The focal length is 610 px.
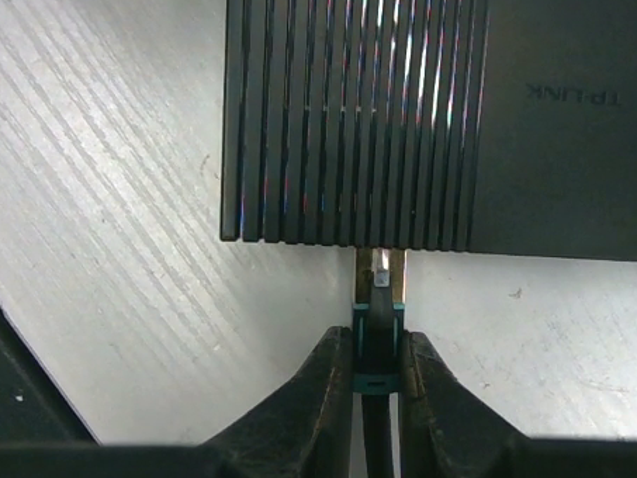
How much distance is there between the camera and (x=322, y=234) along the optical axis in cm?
12.5

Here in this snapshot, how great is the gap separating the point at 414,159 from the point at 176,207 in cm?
5.9

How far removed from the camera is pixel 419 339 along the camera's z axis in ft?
0.428

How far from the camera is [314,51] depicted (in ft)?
0.399

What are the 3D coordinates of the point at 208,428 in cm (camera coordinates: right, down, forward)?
(-2.7, 4.7, 15.2)

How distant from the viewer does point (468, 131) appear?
0.396ft

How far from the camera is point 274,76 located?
4.83 inches

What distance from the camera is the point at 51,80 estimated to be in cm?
14.6

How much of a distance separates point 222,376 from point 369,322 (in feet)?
0.135

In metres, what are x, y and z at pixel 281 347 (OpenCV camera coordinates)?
(-0.009, 0.027, 0.151)

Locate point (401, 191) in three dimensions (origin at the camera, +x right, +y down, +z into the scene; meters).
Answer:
(0.017, -0.010, 0.124)

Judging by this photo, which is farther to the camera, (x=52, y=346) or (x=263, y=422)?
(x=52, y=346)

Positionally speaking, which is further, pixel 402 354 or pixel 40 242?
pixel 40 242

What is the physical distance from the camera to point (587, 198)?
0.121 meters

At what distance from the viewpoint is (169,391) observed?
151 millimetres

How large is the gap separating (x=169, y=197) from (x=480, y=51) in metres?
0.077

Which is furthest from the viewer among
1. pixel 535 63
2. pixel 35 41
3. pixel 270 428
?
pixel 35 41

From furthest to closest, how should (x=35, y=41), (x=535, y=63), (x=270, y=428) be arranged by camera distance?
(x=35, y=41)
(x=535, y=63)
(x=270, y=428)

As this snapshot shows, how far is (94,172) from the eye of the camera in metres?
0.148

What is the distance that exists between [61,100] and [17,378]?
0.066 m

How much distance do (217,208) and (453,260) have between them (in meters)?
0.059

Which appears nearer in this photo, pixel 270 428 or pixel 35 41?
pixel 270 428

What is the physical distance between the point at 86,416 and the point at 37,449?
0.127 metres
